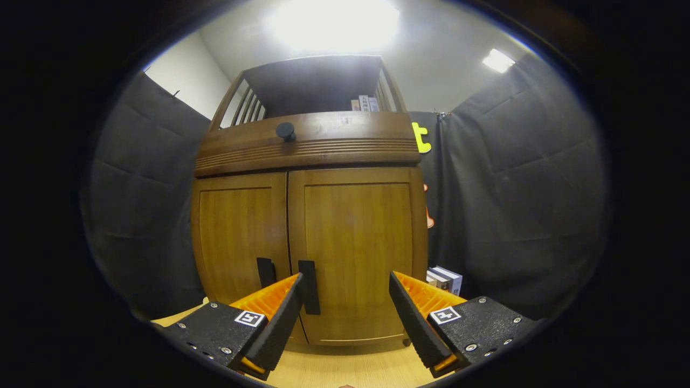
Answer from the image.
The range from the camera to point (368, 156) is 33.5 centimetres.
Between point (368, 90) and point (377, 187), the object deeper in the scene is point (368, 90).
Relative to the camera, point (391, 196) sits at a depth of 33.0 centimetres.
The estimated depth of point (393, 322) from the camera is 29.9 centimetres.
